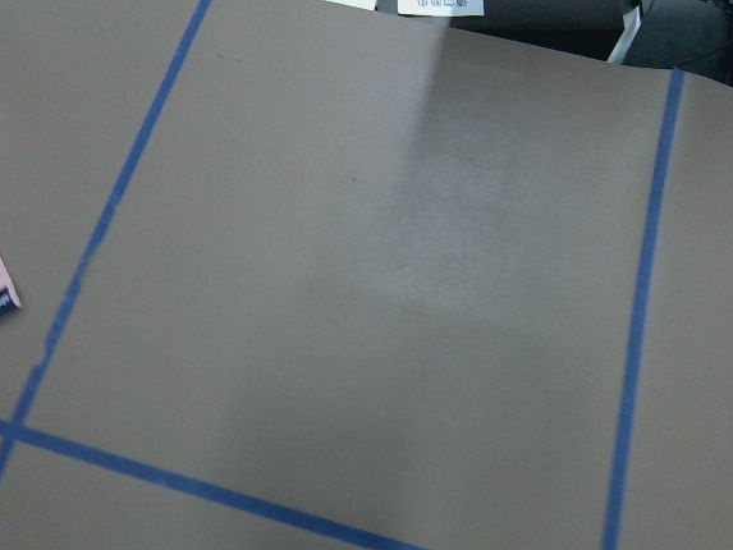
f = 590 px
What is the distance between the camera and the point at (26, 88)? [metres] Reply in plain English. Roughly 0.490 m.
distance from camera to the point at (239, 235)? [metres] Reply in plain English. That's 0.447 m.
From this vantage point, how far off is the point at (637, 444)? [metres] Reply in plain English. That's 0.398 m.
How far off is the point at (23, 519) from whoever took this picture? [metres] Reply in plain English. It's roughly 0.392 m from the lens.
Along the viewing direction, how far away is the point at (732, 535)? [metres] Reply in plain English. That's 0.381 m.
